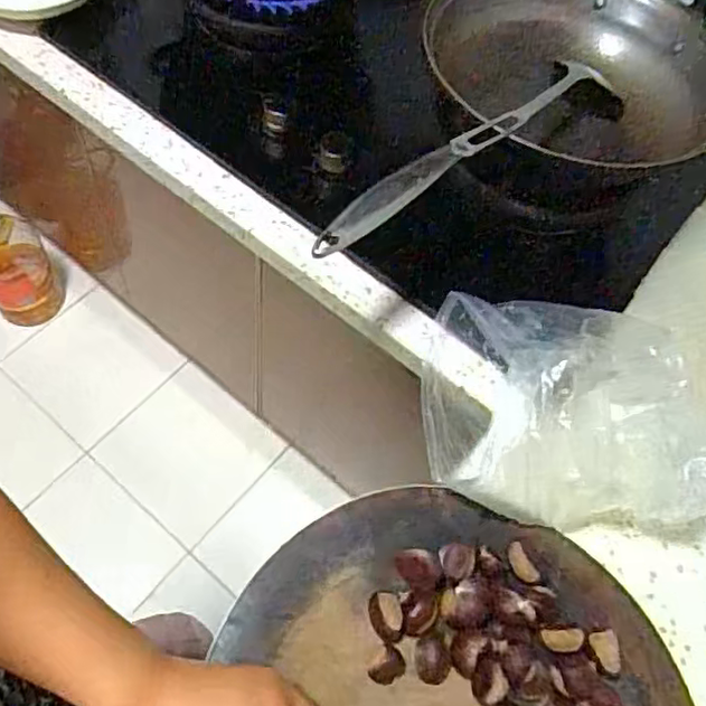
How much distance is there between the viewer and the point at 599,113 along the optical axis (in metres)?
0.75

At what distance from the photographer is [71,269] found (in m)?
1.55

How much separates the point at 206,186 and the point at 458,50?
1.132 ft

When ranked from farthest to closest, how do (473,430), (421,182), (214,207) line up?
(214,207)
(473,430)
(421,182)

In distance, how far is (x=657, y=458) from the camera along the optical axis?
530 millimetres

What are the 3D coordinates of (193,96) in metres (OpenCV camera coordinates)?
(-0.250, -0.400, 1.022)

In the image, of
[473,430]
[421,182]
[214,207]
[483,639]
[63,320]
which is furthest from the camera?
[63,320]

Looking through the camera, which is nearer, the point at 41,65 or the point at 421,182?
the point at 421,182

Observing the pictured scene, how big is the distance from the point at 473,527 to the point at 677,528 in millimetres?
205

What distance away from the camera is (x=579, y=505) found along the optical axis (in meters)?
0.57

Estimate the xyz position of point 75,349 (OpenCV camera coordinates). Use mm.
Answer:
(-630, -8, 1505)

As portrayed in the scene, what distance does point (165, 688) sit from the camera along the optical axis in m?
0.41

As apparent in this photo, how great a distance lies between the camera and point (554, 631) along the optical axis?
53.2 centimetres

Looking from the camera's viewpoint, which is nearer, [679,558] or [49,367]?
[679,558]

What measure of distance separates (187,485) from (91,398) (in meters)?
0.30

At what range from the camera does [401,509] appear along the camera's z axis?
0.58 m

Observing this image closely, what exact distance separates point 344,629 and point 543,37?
26.51 inches

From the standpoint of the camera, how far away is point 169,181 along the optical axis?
789 millimetres

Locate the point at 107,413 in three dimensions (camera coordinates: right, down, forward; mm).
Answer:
(-533, 131, 1454)

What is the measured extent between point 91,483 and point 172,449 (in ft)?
0.57

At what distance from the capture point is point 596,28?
2.516 feet

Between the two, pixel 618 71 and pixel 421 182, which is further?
pixel 618 71

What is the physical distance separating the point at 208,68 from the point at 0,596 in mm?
824
